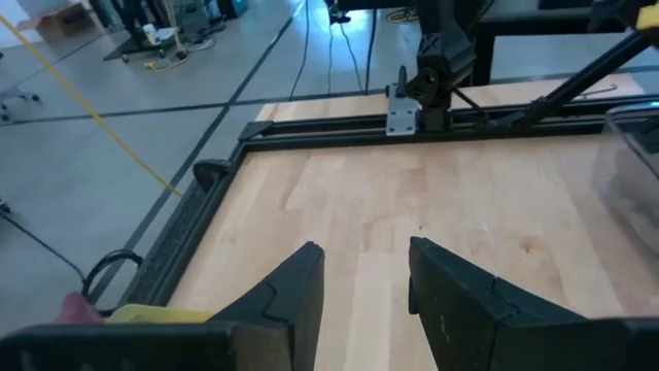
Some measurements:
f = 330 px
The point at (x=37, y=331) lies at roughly 1.4 in from the camera.
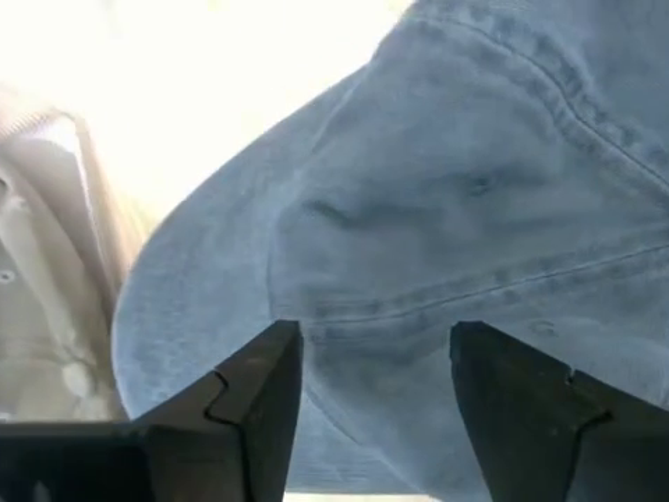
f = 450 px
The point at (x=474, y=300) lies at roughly 5.2 in from the camera.
